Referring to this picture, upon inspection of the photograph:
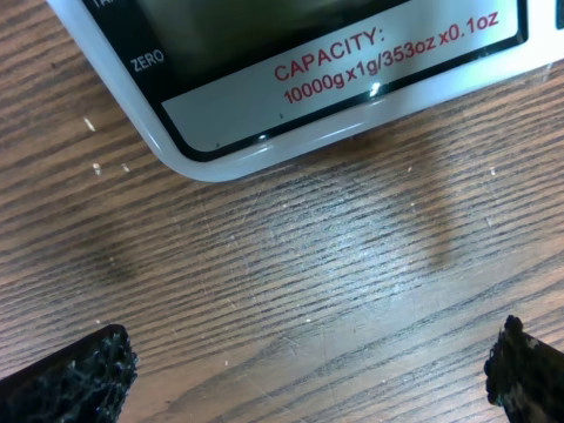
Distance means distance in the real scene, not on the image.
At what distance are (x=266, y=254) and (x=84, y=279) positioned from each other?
5.2 cm

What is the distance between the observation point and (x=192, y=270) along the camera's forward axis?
0.364 ft

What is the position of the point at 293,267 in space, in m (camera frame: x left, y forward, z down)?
(-0.003, 0.110, 0.016)

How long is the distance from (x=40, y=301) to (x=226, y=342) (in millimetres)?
55

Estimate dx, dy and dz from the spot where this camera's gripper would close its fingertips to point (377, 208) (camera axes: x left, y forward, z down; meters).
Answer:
(-0.017, 0.005, -0.035)

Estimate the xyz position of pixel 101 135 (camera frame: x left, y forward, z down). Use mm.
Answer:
(41, 92, -17)

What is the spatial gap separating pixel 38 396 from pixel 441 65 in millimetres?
93

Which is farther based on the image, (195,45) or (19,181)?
(19,181)

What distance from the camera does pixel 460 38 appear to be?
0.07 metres

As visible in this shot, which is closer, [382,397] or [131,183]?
[131,183]

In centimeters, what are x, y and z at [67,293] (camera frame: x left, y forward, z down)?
(6.1, 11.6, 2.4)

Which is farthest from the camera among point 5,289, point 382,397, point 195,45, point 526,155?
point 382,397

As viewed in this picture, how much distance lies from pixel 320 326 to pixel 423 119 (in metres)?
0.07

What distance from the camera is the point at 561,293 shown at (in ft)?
0.37

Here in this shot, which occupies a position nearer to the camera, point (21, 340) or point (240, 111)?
point (240, 111)

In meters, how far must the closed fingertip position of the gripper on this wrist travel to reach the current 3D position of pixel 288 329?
0.03

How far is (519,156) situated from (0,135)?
124mm

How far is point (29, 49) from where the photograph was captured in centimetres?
8.4

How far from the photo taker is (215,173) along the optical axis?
0.08 metres

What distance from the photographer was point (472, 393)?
0.448 ft

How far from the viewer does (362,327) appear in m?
0.12

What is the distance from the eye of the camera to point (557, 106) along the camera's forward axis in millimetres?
85

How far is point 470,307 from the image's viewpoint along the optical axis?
116 mm

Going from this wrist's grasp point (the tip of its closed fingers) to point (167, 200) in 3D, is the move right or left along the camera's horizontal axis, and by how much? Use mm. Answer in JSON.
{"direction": "left", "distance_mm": 37}

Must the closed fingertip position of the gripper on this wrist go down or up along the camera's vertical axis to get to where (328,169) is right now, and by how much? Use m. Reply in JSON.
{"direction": "up", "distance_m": 0.044}

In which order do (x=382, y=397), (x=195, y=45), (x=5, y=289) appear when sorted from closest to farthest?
(x=195, y=45), (x=5, y=289), (x=382, y=397)

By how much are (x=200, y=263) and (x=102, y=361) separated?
33 mm
